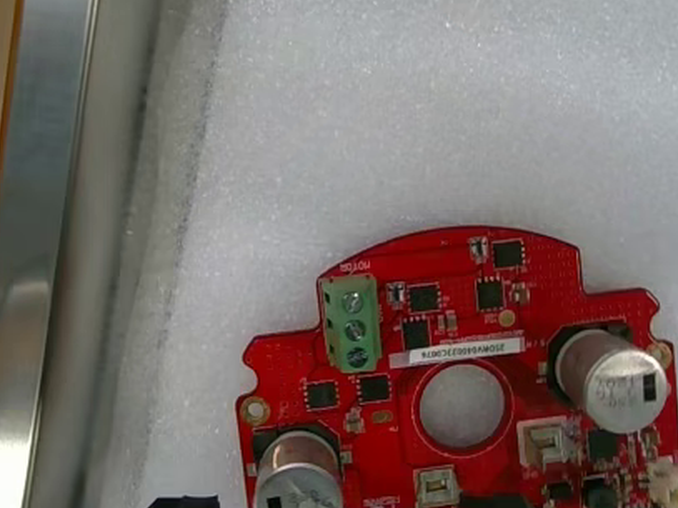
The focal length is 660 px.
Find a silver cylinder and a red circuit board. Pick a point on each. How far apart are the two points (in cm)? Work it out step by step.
Silver cylinder: at (297, 492), depth ~ 12.1 cm
Red circuit board: at (380, 453), depth ~ 13.4 cm
Gap in the image plane ~ 1.6 cm
Depth gap = 13.4 - 12.1 = 1.3 cm
Straight-line distance = sqrt(gap in the image plane**2 + depth gap**2) = sqrt(1.6**2 + 1.3**2) = 2.1 cm
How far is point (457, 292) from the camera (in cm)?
13.3
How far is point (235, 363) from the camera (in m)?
0.137
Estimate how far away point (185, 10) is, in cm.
12.3
